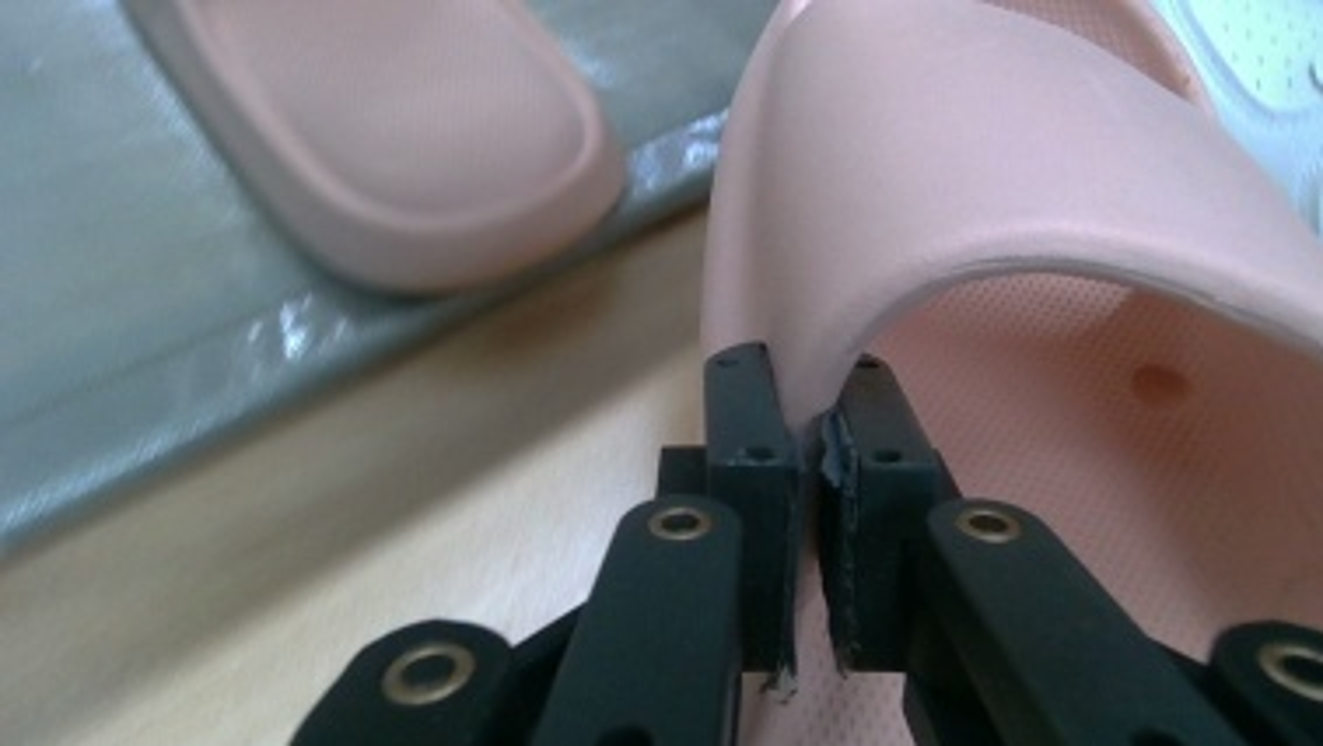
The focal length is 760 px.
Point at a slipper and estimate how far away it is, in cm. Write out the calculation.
Location: (404, 120)
Edge pixels: (222, 147), (617, 147)
Size in pixels = 617 − 222 = 395 px
Actual size ≈ 10.1 cm
Distance = focal length × actual size ÷ size in pixels = 760 × 10.1 ÷ 395 = 19.4 cm
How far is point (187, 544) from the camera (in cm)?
16.8
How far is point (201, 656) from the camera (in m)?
0.158
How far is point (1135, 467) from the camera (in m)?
0.170
